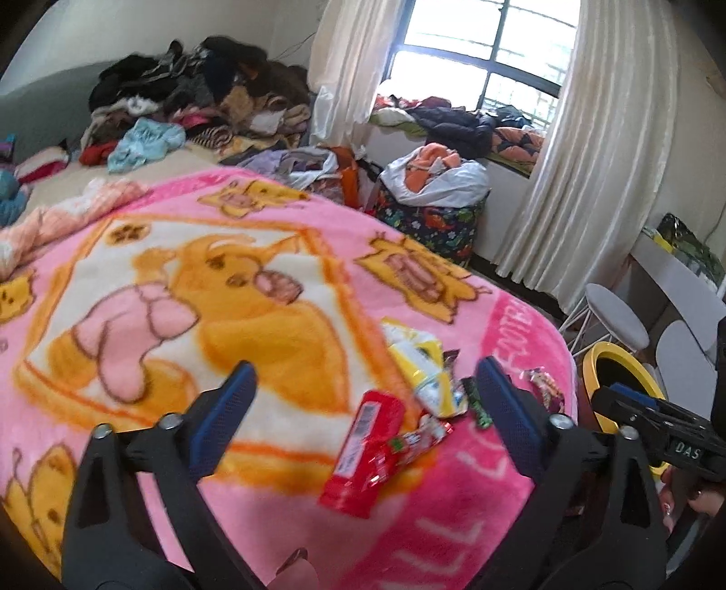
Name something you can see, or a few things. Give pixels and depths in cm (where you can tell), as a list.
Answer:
- yellow-rimmed bin [608, 354]
- red wrapper [363, 454]: 15.2 cm

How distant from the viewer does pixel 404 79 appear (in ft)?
6.363

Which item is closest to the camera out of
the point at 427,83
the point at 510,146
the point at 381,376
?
the point at 381,376

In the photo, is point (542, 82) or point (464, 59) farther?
point (464, 59)

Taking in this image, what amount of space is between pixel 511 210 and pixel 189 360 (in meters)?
1.553

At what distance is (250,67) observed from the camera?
1045mm

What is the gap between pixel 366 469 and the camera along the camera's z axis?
0.145m

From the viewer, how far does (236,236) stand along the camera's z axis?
39.5 centimetres

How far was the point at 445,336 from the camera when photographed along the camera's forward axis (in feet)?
1.027

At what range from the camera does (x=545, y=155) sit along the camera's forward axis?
1.008 metres

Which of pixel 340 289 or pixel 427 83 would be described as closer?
pixel 340 289

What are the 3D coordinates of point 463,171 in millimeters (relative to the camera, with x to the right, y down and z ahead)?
(441, -512, 1088)

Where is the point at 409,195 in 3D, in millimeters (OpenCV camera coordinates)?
(195, -391, 1117)

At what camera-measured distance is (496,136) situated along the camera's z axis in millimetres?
1241

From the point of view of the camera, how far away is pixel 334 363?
0.237m

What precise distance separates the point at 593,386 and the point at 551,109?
2.249 metres

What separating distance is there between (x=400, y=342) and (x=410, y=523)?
0.163 meters

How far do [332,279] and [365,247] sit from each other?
10.8 centimetres
